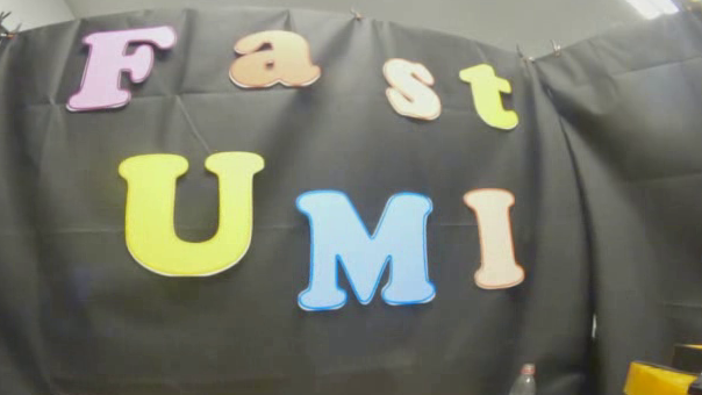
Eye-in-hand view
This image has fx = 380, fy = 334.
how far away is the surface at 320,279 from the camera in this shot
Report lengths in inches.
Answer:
36.1 inches or so.
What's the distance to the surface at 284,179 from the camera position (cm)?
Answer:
The depth is 95.6 centimetres.
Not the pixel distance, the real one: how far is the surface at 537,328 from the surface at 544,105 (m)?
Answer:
About 0.979 metres.
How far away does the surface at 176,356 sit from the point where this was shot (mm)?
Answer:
I'd estimate 748 millimetres.
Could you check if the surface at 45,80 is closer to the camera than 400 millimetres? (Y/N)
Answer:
N.
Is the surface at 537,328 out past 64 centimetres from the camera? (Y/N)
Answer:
Y.
